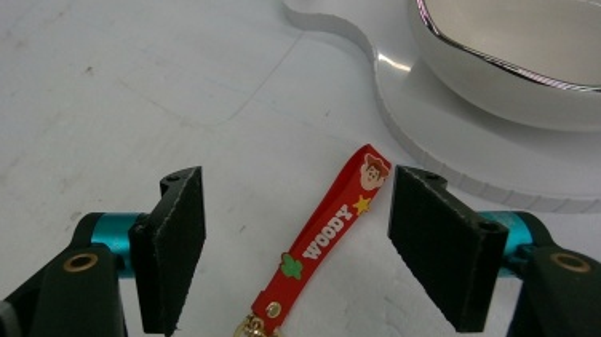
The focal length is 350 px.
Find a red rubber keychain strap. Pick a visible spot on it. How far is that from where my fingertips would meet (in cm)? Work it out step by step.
Where the fingertips would meet: pixel (289, 198), depth: about 11.2 cm
Red rubber keychain strap: pixel (362, 176), depth: about 17.3 cm
Ahead = object depth - fingertip depth = 17.3 - 11.2 = 6.1 cm
Right of the fingertips: about 4.1 cm
Down from the fingertips: about -0.8 cm
Straight-line distance = sqrt(ahead^2 + right^2 + down^2) = sqrt(6.1^2 + 4.1^2 + (-0.8)^2) = 7.4 cm
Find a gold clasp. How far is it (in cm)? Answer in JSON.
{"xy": [248, 334], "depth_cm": 16.6}
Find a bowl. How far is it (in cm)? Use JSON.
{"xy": [507, 39], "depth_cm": 18.6}
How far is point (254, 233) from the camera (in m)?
0.195
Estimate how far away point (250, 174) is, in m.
0.213
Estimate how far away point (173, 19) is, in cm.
30.1
